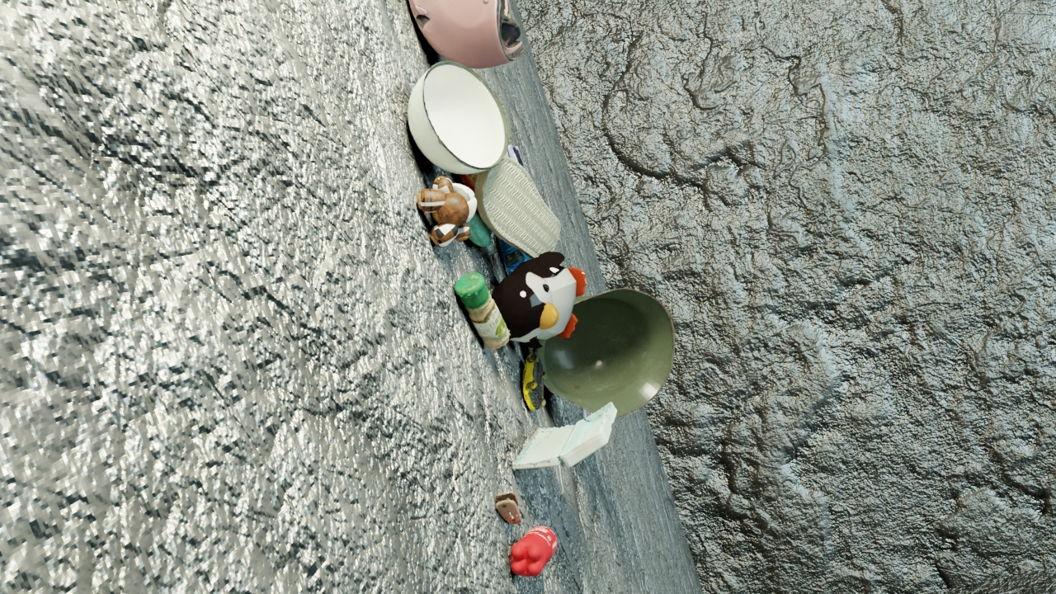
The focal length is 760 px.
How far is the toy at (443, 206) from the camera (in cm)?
98.3
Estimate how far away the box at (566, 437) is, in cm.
107.3
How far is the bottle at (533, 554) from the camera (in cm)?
92.4
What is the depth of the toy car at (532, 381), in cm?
121.0
